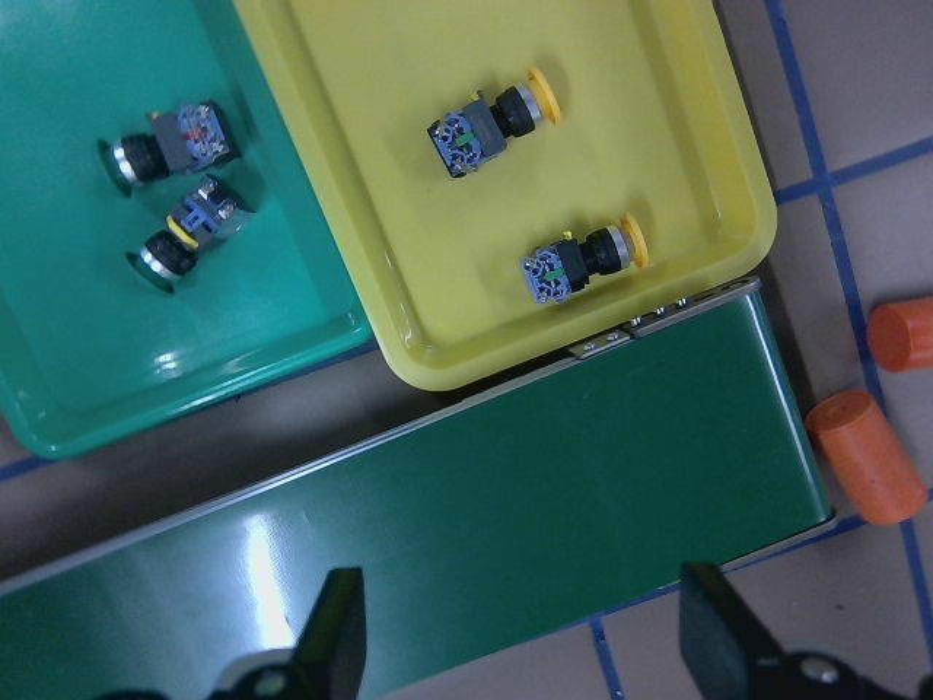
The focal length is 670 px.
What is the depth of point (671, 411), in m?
0.400
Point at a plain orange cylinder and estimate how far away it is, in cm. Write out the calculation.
Pixel: (876, 473)
Endpoints: (831, 398), (904, 519)
Apparent span = sqrt((904 - 831)**2 + (519 - 398)**2) = 141 px
Physical span ~ 9.1 cm
Distance from the camera = focal length * physical span / apparent span = 670 * 9.1 / 141 = 43.2 cm
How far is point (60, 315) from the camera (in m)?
0.440
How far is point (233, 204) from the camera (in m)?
0.409
